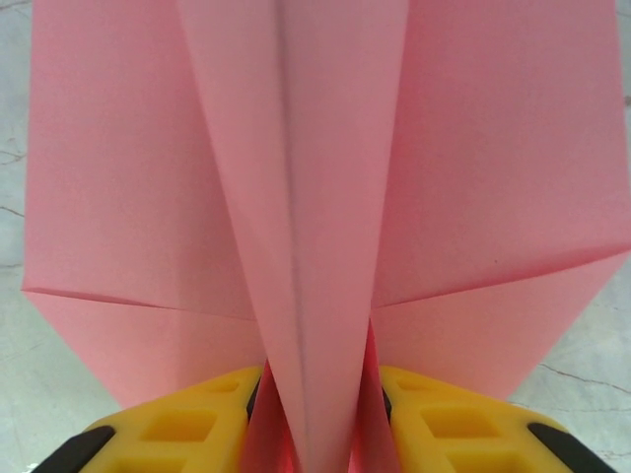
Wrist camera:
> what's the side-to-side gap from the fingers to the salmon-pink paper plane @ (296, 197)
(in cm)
0.4 left
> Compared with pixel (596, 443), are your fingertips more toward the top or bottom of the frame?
top
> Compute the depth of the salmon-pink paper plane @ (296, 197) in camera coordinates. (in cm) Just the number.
6.5
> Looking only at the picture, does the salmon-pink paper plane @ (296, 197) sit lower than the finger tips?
no
